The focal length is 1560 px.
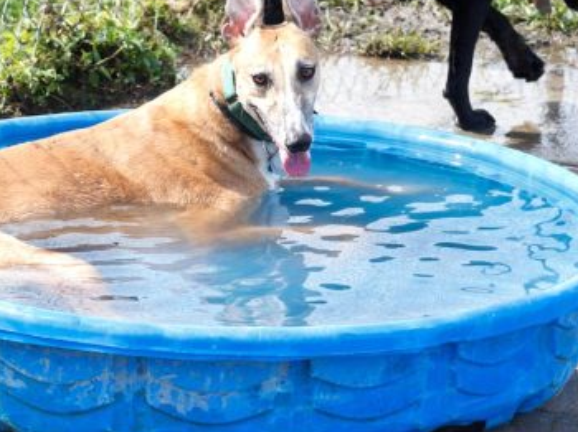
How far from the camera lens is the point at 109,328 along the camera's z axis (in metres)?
3.24

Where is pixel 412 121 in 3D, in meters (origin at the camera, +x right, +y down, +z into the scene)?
(0.49, -0.38, 6.19)

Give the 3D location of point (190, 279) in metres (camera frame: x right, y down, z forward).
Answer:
(-0.27, 0.18, 4.29)

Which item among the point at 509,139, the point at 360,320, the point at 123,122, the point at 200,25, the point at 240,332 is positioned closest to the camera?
the point at 240,332

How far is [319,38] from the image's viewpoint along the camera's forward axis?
7.17 meters

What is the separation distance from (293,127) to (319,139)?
927mm

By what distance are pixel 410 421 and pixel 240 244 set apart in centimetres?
124

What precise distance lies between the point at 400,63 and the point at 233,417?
3805 millimetres

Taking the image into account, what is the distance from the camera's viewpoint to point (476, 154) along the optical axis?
503 cm

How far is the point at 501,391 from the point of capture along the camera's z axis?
356 centimetres

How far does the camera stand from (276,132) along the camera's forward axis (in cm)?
451

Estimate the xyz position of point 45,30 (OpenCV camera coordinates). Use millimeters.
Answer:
(-984, -750, 6250)

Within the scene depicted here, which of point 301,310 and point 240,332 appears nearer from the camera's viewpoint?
point 240,332

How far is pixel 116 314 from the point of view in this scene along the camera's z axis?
3.89m

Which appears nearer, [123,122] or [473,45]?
[123,122]

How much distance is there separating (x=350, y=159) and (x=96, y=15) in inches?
64.6

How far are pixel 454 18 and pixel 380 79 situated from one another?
2.10 feet

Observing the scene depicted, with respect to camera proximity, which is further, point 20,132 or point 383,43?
point 383,43

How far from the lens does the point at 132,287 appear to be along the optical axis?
4140 millimetres

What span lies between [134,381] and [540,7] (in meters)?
4.32

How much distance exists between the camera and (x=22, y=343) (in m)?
3.36

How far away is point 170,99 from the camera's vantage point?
492cm

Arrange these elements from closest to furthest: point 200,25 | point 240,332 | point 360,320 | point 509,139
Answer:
1. point 240,332
2. point 360,320
3. point 509,139
4. point 200,25
